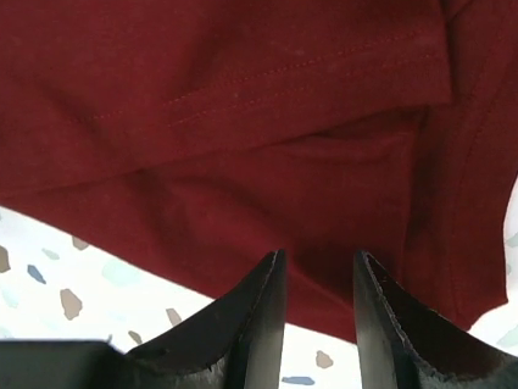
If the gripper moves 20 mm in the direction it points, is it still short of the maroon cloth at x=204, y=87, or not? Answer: Yes
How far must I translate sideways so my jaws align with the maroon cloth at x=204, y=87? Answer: 37 mm left
